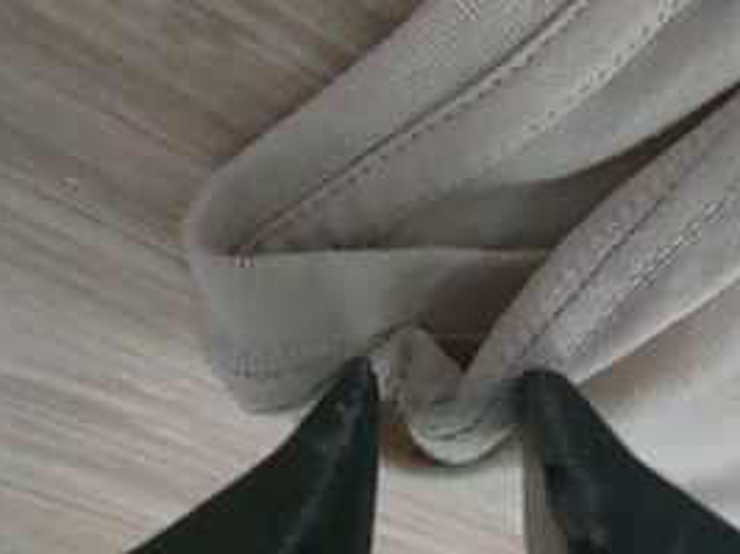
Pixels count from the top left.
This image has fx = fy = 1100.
- What's the depth to the spot at (454, 32)?
- approx. 13.2 cm
- how far the spot at (632, 32) from the spot at (154, 391)
- approx. 8.4 cm
- which is deeper the spot at (154, 391) or the spot at (568, 510)
- the spot at (154, 391)
- camera to the spot at (329, 535) distance pls
- approx. 9.5 cm
- So how far away from us is the spot at (235, 338) in this picture?
- approx. 15.0 cm
- So how far away from us is the spot at (407, 87) in this picture?
- approx. 13.5 cm
- Would you say the spot at (632, 32) lies more than 6.6 cm from where the camera is? Answer yes or no.
- yes
